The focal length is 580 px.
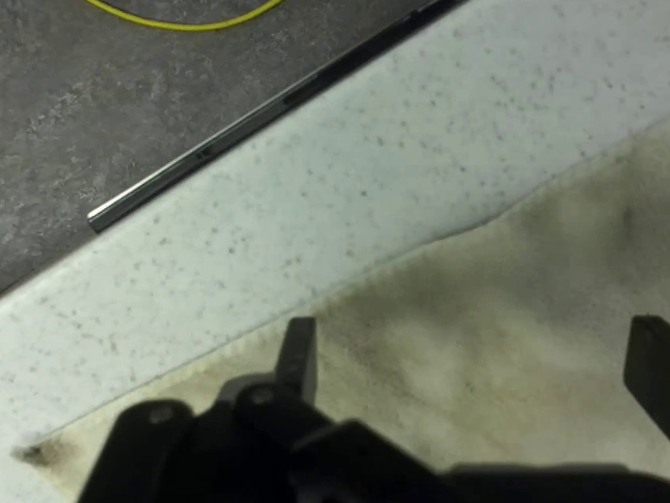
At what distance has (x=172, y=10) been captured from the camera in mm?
874

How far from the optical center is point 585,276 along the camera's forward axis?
0.612 ft

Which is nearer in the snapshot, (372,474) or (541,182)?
(372,474)

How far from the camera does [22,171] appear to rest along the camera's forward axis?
922 mm

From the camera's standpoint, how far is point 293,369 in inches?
5.01

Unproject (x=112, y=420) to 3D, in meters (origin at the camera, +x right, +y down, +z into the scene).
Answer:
(-0.078, 0.059, 0.205)

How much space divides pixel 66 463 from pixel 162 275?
0.272ft

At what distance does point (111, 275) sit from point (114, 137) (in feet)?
2.607

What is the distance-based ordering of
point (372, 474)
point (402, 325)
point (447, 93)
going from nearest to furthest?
point (372, 474)
point (447, 93)
point (402, 325)

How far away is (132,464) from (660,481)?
0.283 ft

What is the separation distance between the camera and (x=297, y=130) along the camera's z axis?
0.173 metres

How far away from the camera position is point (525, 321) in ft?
0.629

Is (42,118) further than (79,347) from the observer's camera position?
Yes

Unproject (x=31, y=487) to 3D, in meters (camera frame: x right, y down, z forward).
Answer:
(-0.110, 0.086, 0.214)

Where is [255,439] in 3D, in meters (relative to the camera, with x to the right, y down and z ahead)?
(-0.015, 0.035, 0.108)

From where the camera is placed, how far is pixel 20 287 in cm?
19.0

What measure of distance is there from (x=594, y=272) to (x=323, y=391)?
0.099 m

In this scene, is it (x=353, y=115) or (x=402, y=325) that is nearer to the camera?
(x=353, y=115)

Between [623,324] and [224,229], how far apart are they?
0.133 m

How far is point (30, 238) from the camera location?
37.76 inches

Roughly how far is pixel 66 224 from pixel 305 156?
0.886 m

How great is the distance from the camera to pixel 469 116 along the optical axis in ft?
0.565

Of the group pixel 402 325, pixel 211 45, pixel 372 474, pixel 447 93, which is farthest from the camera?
pixel 211 45
